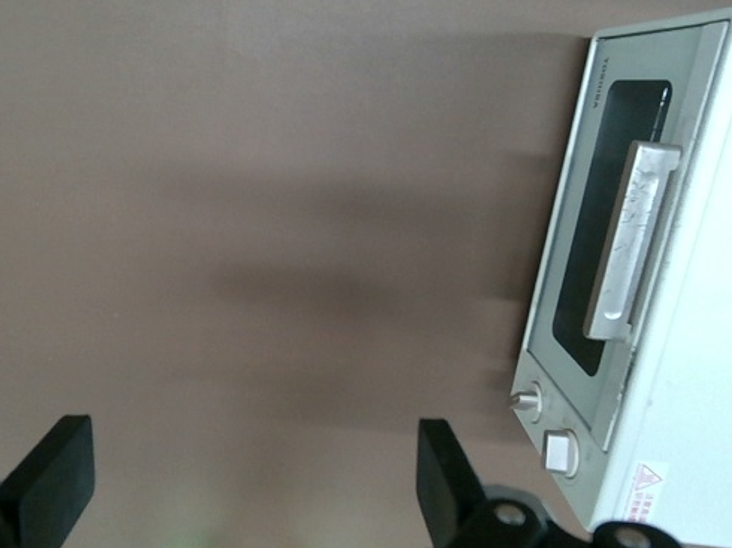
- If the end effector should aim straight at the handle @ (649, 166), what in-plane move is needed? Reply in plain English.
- Correction is 226 mm to the right and 62 mm up.
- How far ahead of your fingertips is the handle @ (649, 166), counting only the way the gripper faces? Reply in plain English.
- Around 215 mm forward.
